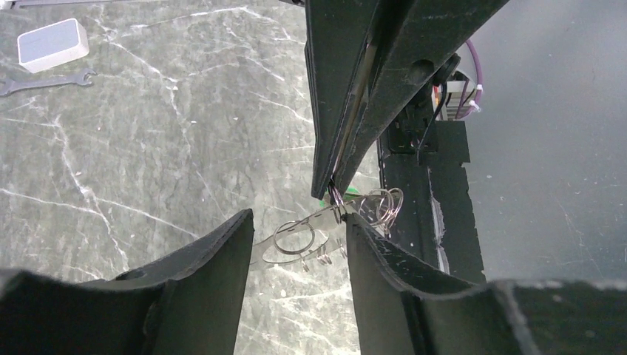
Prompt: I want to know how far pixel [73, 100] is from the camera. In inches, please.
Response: 21 inches

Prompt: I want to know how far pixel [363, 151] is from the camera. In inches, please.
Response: 5 inches

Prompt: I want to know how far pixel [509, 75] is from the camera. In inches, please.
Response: 19 inches

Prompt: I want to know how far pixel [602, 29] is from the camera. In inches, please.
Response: 20 inches

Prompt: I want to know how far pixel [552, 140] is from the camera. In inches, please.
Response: 18 inches

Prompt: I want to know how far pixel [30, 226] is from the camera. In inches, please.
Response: 18 inches

